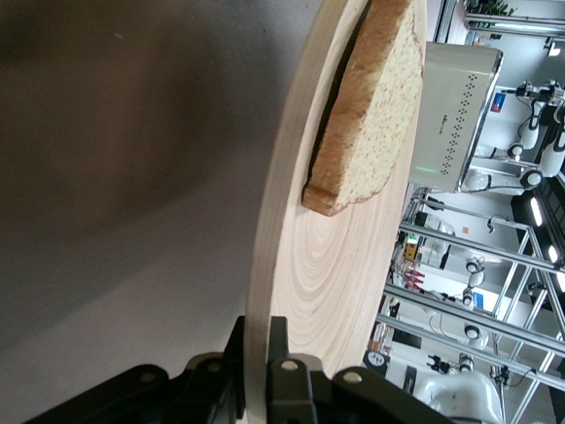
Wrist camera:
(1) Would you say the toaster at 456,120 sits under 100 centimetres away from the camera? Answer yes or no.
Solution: yes
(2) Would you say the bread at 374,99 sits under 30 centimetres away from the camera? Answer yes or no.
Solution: yes
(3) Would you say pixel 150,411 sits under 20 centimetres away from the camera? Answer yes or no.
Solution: yes
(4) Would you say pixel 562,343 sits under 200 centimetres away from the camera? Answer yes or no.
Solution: yes
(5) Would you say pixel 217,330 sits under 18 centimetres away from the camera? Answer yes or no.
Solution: no
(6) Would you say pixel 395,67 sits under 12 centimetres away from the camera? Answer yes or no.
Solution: no
